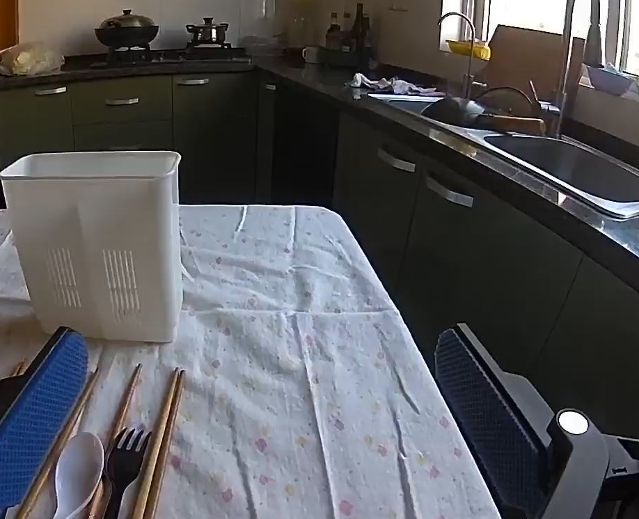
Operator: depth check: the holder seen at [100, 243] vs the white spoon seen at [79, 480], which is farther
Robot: The holder.
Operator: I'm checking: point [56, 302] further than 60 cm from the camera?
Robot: No.
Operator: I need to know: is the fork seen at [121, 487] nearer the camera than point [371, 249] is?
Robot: Yes.
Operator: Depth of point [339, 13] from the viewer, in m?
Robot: 2.001 m.
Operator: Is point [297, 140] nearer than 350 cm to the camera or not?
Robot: Yes.
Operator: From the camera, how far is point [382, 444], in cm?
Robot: 29.2 cm.
